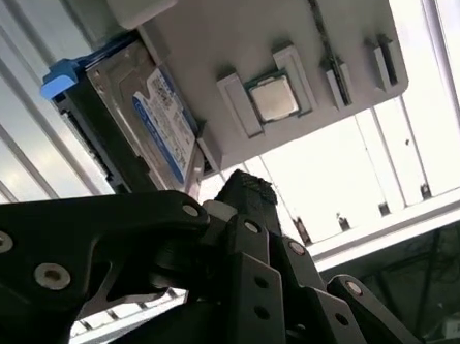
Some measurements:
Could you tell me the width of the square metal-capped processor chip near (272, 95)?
Approximately 3.3 centimeters
